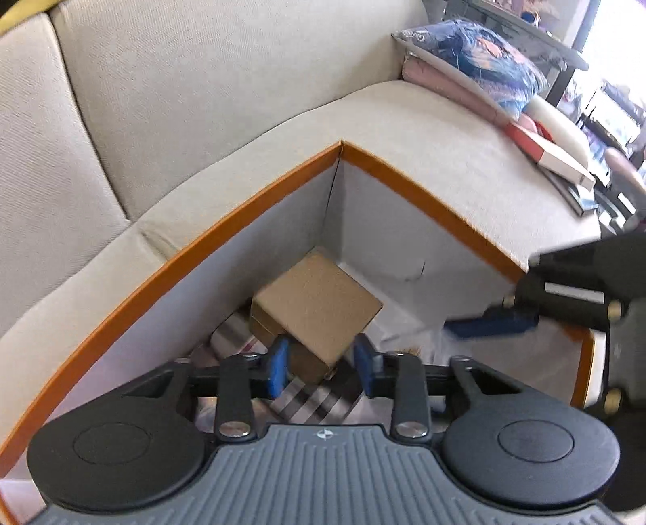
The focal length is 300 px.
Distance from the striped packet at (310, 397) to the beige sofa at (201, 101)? 0.347m
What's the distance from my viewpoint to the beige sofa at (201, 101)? 0.305m
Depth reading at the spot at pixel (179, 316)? 0.149m
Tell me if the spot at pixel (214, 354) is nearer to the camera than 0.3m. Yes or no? Yes
